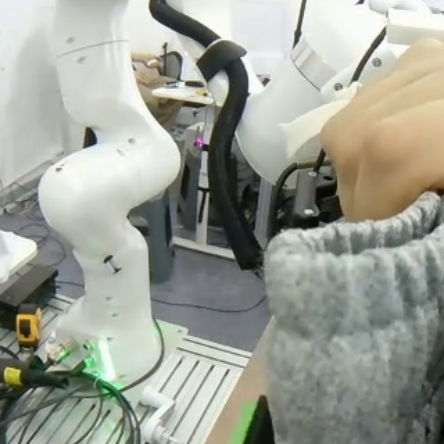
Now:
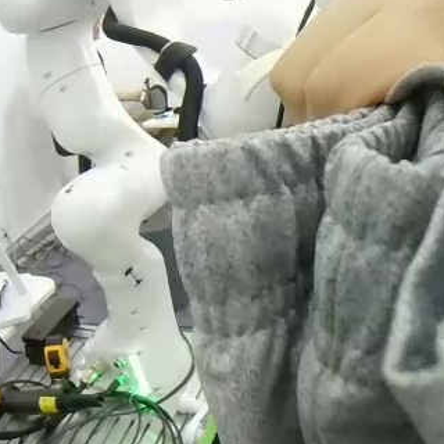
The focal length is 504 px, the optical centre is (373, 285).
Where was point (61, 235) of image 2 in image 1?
[46, 211]
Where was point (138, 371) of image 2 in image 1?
[105, 356]
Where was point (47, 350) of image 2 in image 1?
[20, 318]
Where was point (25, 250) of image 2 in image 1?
[15, 196]
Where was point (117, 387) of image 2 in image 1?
[83, 369]
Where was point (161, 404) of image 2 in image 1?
[124, 392]
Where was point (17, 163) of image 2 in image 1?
[22, 107]
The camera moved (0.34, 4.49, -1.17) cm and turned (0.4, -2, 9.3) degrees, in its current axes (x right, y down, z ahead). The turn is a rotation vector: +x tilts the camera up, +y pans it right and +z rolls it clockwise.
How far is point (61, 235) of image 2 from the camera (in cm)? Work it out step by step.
Match in image 1: (46, 211)
Lens distortion: too large to triangulate
Estimated depth ~ 56.4 cm
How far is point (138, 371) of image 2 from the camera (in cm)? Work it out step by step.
Match in image 1: (105, 356)
Lens distortion: too large to triangulate
Estimated depth ~ 74.0 cm
